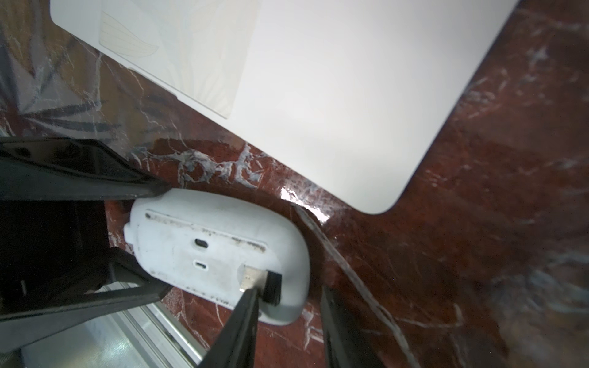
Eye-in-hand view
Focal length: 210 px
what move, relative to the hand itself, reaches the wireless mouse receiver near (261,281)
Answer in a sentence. You'd move 1.3 centimetres left, 0.9 centimetres up and 0.2 centimetres forward.
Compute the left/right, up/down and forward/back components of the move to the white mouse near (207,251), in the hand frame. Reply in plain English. 4.1 centimetres left, 1.4 centimetres up and 1.3 centimetres forward from the fingertips.
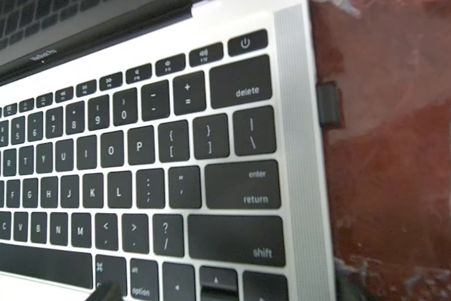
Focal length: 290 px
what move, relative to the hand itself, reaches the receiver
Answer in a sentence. You'd move 3.3 centimetres right, 5.2 centimetres up and 2.9 centimetres forward.
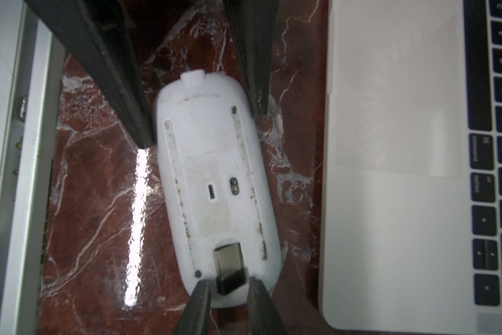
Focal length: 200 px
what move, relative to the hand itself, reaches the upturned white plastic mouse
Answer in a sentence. You'd move 0.8 centimetres left, 4.5 centimetres up and 2.6 centimetres forward.
